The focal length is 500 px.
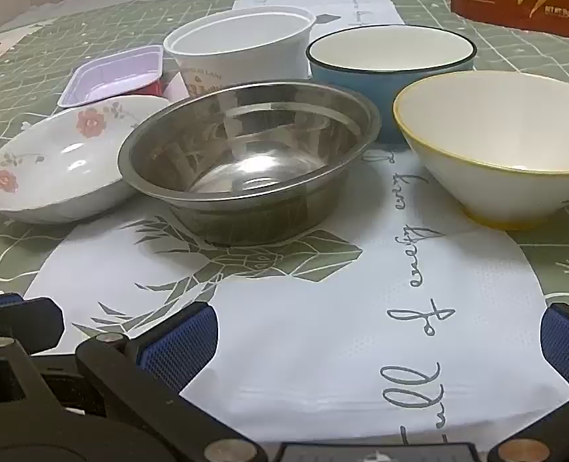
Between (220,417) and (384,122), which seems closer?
(220,417)

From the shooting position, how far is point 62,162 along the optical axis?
0.429m

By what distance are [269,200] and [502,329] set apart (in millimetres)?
132

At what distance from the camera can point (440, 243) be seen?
0.881 feet

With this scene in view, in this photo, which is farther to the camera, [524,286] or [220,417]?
[524,286]

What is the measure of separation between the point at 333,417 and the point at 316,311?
0.060 metres

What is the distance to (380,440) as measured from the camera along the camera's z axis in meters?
0.182

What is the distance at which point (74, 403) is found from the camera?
8.6cm

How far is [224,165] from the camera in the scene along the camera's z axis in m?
0.359

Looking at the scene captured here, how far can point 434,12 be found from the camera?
2.311ft

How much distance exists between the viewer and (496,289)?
0.765 feet

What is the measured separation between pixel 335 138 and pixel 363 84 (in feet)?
0.159

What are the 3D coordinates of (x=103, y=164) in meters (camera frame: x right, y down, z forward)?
(-0.162, -0.055, 0.417)

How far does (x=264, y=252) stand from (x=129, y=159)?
0.104m

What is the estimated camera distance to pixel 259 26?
0.501 metres

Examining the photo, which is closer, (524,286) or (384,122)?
(524,286)

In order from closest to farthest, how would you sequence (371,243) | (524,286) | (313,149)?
(524,286)
(371,243)
(313,149)

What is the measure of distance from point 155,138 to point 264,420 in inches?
8.43

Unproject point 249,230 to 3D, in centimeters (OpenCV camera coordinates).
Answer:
(-2.0, 0.0, 28.2)

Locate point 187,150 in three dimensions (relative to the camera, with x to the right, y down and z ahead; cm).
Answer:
(-7.1, -5.7, 35.4)

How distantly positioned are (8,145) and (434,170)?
1.227 ft

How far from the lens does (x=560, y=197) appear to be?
0.228m

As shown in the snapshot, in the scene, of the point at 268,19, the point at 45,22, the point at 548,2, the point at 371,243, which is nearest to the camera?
the point at 371,243
